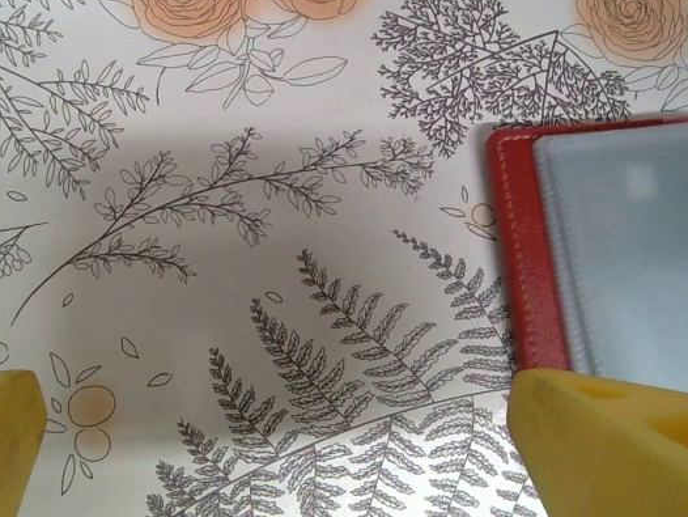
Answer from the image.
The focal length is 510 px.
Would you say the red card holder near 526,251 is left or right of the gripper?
right
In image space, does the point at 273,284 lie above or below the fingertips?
above
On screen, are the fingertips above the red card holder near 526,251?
no
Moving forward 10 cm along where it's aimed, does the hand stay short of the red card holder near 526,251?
no
